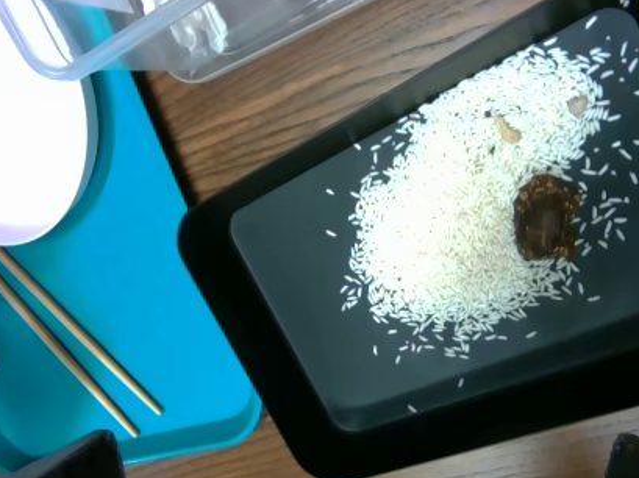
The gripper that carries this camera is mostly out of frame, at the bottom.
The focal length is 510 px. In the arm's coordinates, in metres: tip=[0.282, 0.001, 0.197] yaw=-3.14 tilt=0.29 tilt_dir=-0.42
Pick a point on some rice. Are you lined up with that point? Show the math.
Rice: pixel (460, 247)
Spot straight below the gripper: (459, 231)
Gap right in the picture ≈ 0.001 m
Gap up in the picture ≈ -0.009 m
Picture right, in the arm's axes = (cos(yaw), sin(yaw)) = (cos(-3.14), sin(-3.14)) = (-1.000, -0.002)
Picture up, in the arm's axes = (-sin(yaw), cos(yaw)) = (0.002, -1.000)
Move = gap right × picture right + gap up × picture up = 0.001 × (-1.000, -0.002) + (-0.009) × (0.002, -1.000) = (-0.001, 0.009) m
Goal = tip + move = (0.282, 0.001) + (-0.001, 0.009) = (0.281, 0.010) m
Length of the move = √((-0.001)² + 0.009²) = 0.009 m
Lined up (within 0.02 m)? 0.009 < 0.02, so yes
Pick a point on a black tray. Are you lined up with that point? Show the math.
Black tray: pixel (321, 378)
Spot straight below the gripper: (459, 231)
Gap right in the picture ≈ -0.083 m
Gap up in the picture ≈ -0.105 m
Picture right, in the arm's axes = (cos(yaw), sin(yaw)) = (cos(-3.14), sin(-3.14)) = (-1.000, -0.002)
Picture up, in the arm's axes = (-sin(yaw), cos(yaw)) = (0.002, -1.000)
Move = gap right × picture right + gap up × picture up = -0.083 × (-1.000, -0.002) + (-0.105) × (0.002, -1.000) = (0.083, 0.105) m
Goal = tip + move = (0.282, 0.001) + (0.083, 0.105) = (0.365, 0.106) m
Length of the move = √(0.083² + 0.105²) = 0.134 m
Lined up (within 0.02 m)? 0.134 ≥ 0.02, so no
